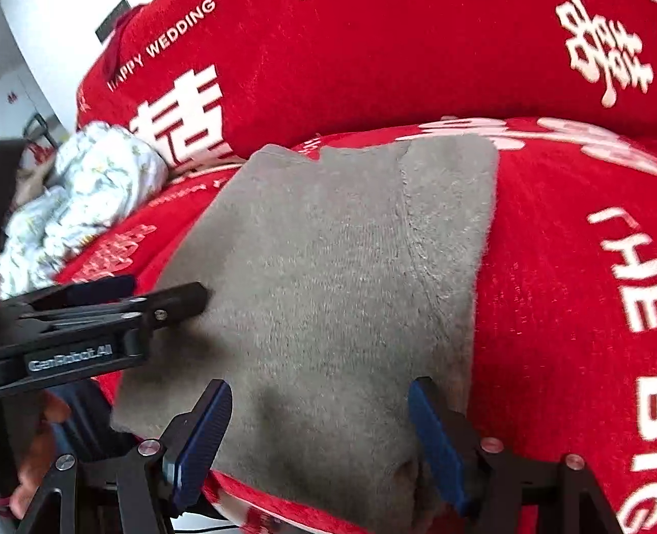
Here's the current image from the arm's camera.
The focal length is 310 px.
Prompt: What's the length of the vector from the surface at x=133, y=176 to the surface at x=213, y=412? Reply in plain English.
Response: Straight-line distance, the surface at x=133, y=176 to the surface at x=213, y=412: 71.6 centimeters.

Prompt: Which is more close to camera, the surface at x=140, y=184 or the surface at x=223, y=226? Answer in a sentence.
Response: Of the surface at x=140, y=184 and the surface at x=223, y=226, nearest the camera position is the surface at x=223, y=226.

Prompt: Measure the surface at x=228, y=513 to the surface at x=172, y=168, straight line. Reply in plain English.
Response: Straight-line distance, the surface at x=228, y=513 to the surface at x=172, y=168: 76.1 centimeters.

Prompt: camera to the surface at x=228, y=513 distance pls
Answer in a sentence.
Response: The surface at x=228, y=513 lies at roughly 20.4 centimeters from the camera.

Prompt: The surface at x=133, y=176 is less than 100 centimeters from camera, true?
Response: yes

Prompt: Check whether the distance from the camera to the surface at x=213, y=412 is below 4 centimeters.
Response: no

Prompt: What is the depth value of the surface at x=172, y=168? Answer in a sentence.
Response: The camera is separated from the surface at x=172, y=168 by 71.0 centimeters.

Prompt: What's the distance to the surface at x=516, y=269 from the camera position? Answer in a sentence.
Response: The camera is separated from the surface at x=516, y=269 by 16.1 centimeters.

